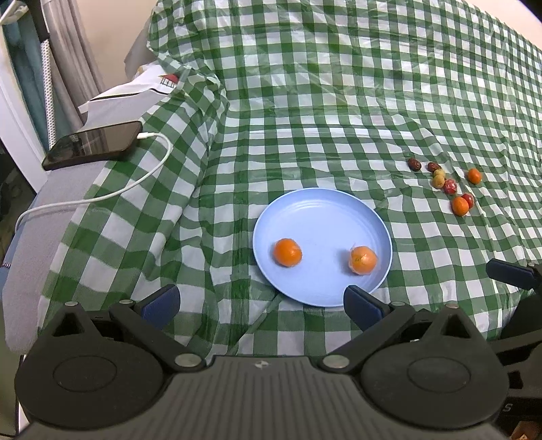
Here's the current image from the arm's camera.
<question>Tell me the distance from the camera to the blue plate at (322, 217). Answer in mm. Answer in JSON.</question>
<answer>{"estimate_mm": 390}</answer>
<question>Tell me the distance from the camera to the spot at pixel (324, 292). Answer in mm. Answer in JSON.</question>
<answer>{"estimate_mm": 316}</answer>
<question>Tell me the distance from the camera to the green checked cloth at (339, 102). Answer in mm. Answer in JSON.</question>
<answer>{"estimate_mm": 563}</answer>
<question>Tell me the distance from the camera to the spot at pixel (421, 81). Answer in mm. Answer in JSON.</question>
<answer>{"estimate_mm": 521}</answer>
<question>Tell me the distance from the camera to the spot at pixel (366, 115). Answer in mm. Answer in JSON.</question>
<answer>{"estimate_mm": 564}</answer>
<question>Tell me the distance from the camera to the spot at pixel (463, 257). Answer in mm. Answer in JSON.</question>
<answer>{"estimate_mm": 321}</answer>
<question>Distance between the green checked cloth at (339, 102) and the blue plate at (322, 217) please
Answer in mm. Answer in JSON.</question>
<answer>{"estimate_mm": 360}</answer>
